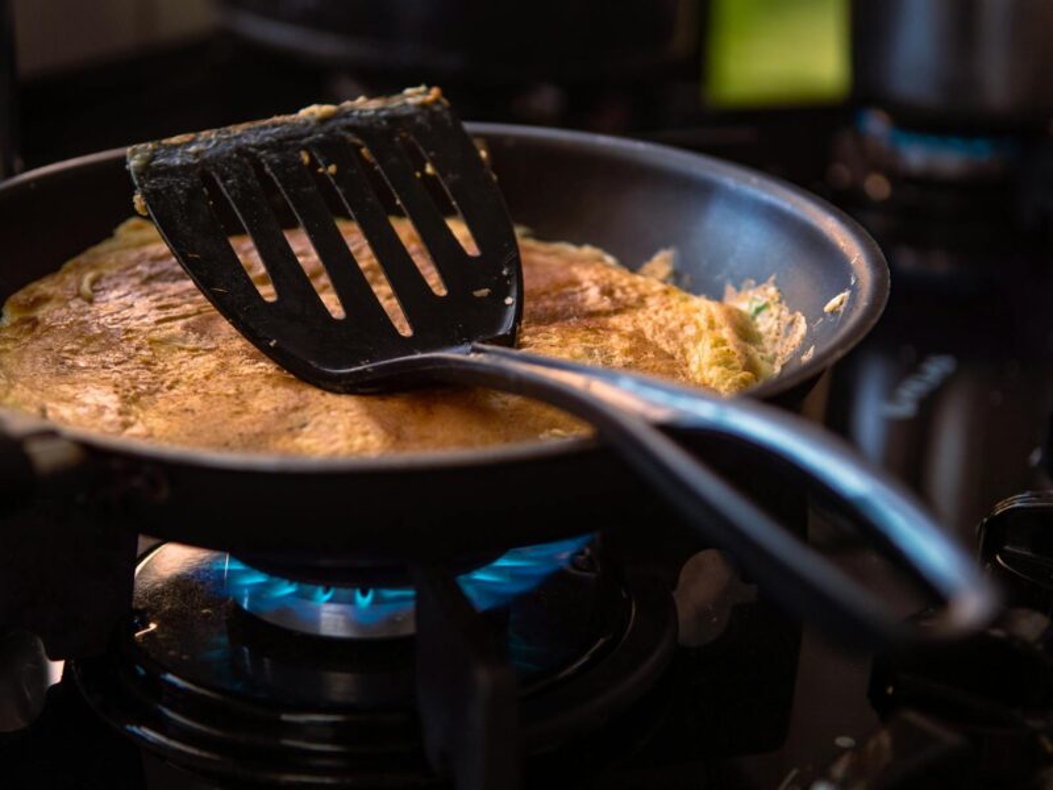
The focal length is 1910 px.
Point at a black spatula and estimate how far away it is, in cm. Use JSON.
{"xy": [490, 325], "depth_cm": 55.0}
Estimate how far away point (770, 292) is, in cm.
59.7
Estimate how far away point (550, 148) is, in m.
0.660
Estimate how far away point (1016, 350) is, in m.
0.752
